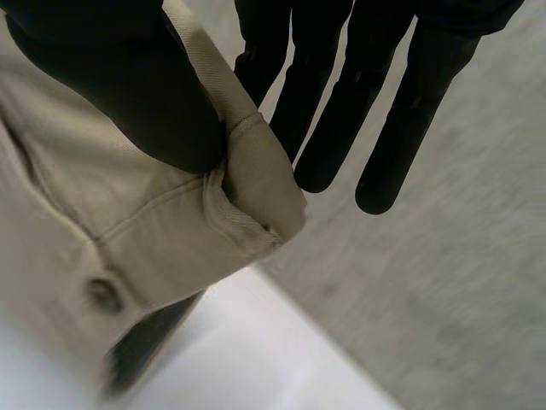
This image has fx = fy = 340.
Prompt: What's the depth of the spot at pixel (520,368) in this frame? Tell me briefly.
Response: Roughly 480 millimetres.

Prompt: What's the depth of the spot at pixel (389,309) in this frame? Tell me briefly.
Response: Roughly 564 millimetres.

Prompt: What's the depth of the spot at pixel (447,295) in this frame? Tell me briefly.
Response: Roughly 522 millimetres.

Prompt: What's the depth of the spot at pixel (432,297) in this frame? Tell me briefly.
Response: Roughly 532 millimetres.

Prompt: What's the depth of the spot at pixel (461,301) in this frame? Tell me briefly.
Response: Roughly 513 millimetres.

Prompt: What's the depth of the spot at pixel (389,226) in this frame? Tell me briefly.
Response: Roughly 559 millimetres.

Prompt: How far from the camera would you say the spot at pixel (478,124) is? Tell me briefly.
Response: Close to 494 millimetres.

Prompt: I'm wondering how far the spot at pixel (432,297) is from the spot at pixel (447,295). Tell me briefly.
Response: Roughly 22 millimetres in a straight line.

